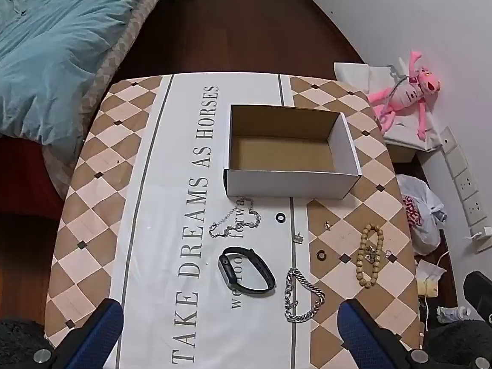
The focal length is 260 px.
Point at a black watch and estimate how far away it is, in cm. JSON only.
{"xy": [225, 266], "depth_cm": 32.5}
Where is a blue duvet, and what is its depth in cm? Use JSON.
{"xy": [73, 37], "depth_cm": 39.7}
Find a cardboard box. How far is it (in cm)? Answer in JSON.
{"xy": [284, 151], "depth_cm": 40.8}
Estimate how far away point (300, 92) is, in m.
0.47
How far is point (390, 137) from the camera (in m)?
0.74
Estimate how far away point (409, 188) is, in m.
0.75
